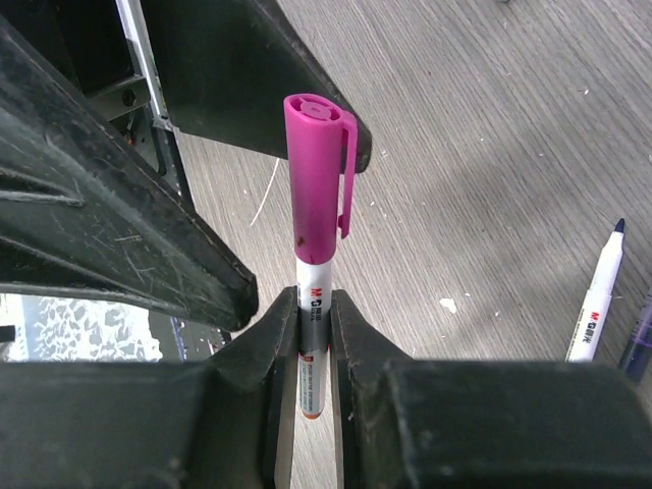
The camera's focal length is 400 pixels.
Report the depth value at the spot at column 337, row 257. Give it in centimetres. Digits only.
28.6
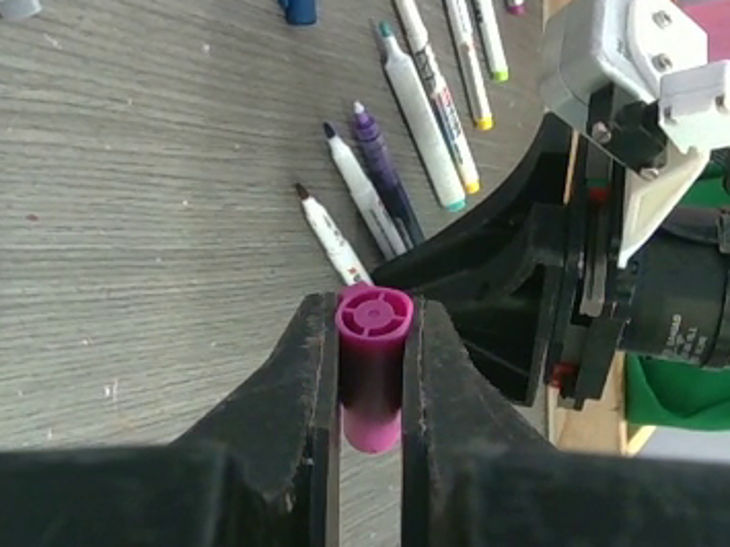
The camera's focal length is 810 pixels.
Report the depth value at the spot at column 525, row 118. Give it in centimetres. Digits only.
53.1
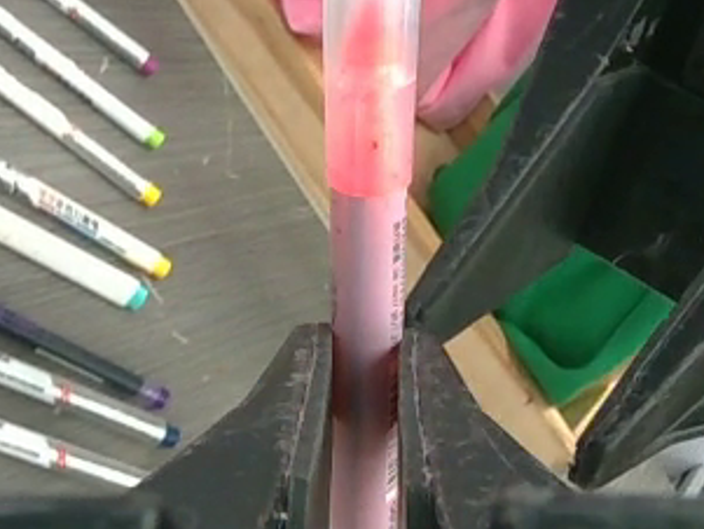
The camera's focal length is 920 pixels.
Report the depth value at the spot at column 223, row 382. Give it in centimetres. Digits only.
42.1
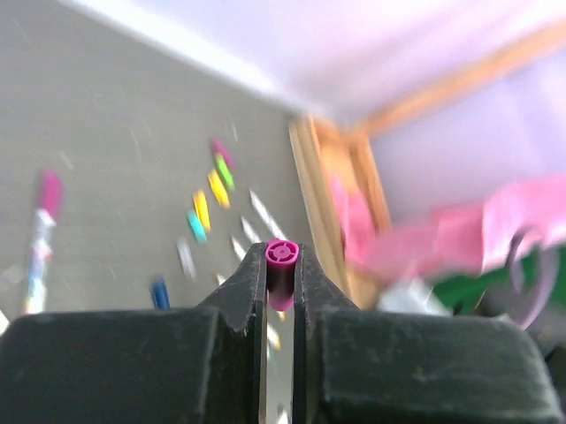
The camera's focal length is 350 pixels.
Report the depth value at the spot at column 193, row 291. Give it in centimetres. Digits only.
41.0
